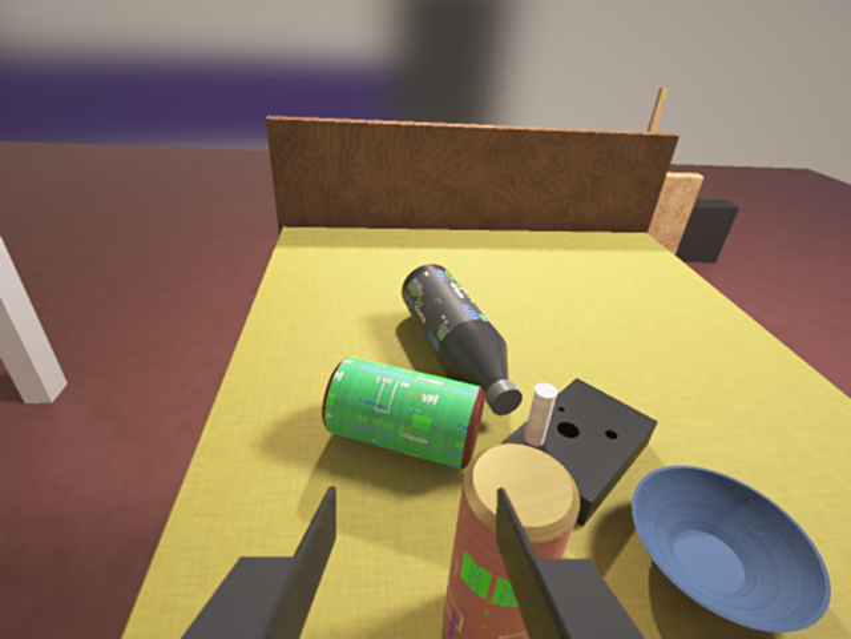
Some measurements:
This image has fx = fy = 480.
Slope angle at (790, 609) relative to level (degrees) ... 41
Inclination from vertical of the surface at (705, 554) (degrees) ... 90
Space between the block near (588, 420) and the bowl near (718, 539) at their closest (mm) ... 16
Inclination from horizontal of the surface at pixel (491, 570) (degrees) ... 90
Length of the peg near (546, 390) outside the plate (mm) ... 52
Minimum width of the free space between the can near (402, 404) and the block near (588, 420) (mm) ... 21
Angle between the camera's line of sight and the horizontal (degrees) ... 33
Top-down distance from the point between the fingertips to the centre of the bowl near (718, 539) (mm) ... 229
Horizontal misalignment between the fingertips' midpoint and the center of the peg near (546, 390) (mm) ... 200
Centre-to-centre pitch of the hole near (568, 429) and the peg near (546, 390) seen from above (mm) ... 33
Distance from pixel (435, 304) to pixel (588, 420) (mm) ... 184
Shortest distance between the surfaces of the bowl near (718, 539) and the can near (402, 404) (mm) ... 117
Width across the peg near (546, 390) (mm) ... 16
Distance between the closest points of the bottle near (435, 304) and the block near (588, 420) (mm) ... 15
